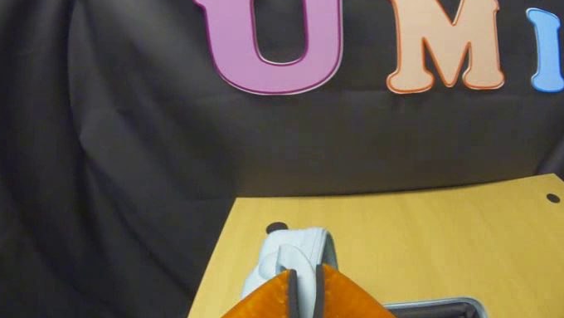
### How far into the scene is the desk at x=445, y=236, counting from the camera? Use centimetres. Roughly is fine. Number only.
50

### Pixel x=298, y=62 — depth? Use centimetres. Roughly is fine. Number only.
50

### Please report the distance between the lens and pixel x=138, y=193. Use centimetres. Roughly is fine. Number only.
71

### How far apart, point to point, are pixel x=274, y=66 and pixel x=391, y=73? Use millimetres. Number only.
246

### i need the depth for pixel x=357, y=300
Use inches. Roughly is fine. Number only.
4

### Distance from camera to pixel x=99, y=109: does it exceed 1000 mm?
No.

